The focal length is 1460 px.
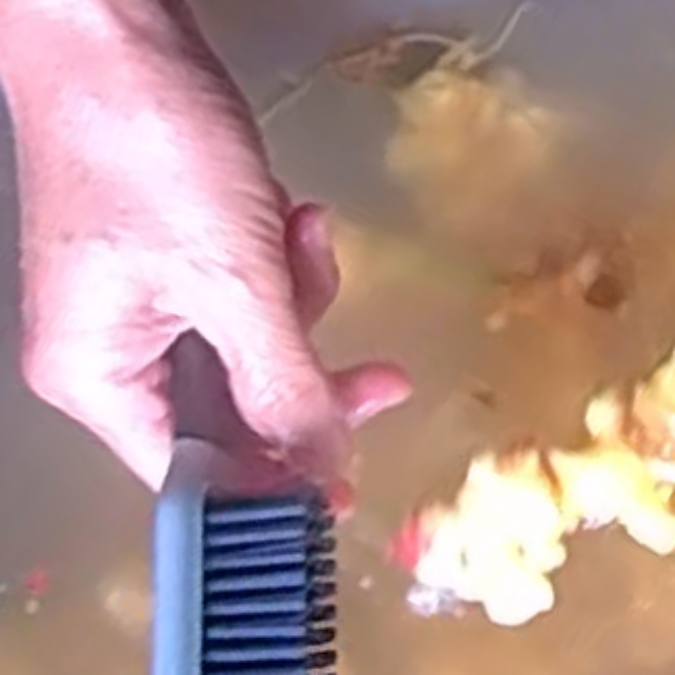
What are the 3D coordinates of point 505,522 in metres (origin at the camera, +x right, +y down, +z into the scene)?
(0.044, 0.048, 0.378)

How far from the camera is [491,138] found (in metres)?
0.469

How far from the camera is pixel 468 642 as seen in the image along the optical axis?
0.448m

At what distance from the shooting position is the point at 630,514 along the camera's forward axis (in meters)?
0.374

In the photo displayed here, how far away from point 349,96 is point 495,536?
0.506ft

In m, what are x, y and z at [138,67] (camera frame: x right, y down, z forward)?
(-0.040, -0.054, 0.304)

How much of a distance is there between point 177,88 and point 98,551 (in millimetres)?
189

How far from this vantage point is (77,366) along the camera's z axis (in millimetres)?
319

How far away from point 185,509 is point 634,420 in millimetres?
121

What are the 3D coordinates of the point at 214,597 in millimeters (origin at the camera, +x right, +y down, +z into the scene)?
(-26, 55, 311)

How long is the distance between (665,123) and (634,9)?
0.124ft

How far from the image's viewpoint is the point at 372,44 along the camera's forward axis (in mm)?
451

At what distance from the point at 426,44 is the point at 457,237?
2.40 inches

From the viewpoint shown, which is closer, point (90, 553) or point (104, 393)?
point (104, 393)

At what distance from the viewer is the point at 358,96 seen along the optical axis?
1.505 ft

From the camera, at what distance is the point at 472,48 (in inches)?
18.09

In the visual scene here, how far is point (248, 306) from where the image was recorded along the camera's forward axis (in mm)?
316

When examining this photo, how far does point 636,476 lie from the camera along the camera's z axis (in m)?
0.370
